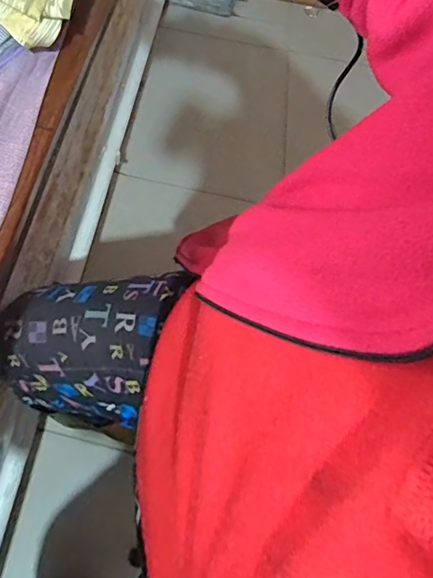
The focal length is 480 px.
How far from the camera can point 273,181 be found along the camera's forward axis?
4.239 ft

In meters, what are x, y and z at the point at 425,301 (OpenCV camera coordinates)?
(0.082, -0.002, 0.224)

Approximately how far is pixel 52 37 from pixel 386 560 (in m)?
0.435

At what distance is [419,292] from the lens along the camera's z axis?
228 mm

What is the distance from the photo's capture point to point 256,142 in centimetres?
130.3

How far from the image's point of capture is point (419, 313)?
227mm

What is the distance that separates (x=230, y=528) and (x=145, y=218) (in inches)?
37.55

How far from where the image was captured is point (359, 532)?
239 millimetres

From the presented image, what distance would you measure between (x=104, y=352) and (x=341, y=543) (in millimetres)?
387

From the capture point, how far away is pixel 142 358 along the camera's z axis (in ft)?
1.915

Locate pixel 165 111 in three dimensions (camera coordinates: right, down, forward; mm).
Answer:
(-146, -510, 1270)

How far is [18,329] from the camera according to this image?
0.585 metres

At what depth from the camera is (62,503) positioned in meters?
0.997

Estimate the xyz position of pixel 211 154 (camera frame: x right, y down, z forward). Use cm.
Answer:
(-1.9, -37.9, 126.9)

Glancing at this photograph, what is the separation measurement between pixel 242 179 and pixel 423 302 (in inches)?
42.46

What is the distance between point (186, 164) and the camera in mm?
1237

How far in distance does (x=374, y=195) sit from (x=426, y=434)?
0.104m
